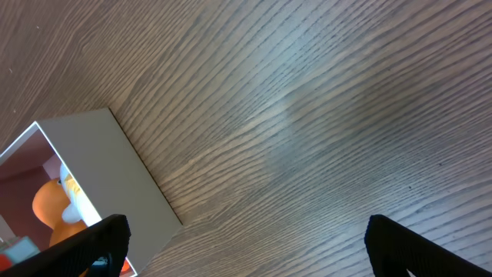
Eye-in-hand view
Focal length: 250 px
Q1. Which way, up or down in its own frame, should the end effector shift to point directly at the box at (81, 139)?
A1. down

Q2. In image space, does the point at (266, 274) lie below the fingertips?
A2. yes

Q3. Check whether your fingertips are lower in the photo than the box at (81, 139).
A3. yes

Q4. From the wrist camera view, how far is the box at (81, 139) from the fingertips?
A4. 25.6 cm

